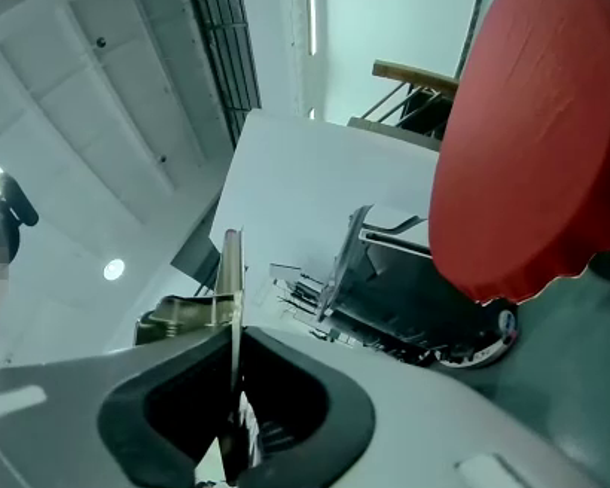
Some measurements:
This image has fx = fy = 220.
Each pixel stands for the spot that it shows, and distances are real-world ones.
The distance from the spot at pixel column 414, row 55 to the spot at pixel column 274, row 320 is eighteen feet.
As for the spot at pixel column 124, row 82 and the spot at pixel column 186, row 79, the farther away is the spot at pixel column 186, row 79.
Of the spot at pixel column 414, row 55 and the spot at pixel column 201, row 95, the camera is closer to the spot at pixel column 414, row 55.
